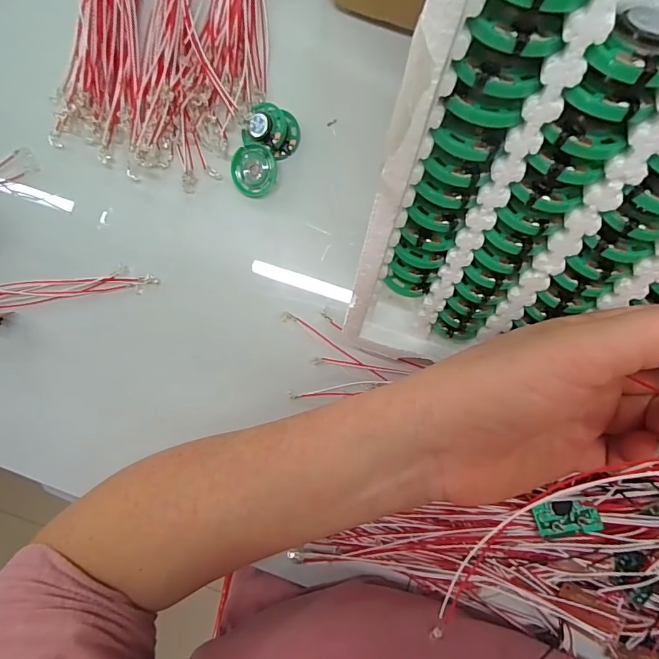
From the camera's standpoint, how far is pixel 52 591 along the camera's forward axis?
180mm

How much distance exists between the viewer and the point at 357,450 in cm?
17.4

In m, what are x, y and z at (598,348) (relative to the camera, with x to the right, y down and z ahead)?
(0.087, 0.007, 0.146)

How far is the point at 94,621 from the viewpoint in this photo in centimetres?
17.6

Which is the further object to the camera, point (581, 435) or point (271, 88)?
point (271, 88)

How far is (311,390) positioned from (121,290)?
13.9 cm

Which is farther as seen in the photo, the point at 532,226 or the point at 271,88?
the point at 271,88

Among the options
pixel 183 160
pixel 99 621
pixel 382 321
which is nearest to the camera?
pixel 99 621

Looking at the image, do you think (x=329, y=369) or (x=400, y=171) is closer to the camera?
(x=400, y=171)

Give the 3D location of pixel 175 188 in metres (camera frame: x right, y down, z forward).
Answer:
(-0.098, -0.088, 0.276)

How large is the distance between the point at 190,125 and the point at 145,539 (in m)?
0.236

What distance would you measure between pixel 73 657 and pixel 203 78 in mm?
301

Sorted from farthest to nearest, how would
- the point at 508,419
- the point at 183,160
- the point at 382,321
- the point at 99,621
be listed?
the point at 183,160, the point at 382,321, the point at 99,621, the point at 508,419

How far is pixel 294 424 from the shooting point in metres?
0.193

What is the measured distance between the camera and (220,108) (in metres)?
0.266

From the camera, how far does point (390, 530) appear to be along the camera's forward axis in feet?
0.824

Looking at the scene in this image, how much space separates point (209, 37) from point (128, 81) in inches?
2.14

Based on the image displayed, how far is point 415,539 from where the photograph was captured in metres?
0.243

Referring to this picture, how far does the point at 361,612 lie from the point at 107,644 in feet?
0.386

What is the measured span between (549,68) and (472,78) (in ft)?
0.067

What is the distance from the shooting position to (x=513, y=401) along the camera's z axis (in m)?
0.152

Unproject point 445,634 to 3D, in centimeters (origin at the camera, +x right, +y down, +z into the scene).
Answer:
(5.6, 14.7, 19.9)

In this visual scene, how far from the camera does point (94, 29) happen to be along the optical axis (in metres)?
0.258
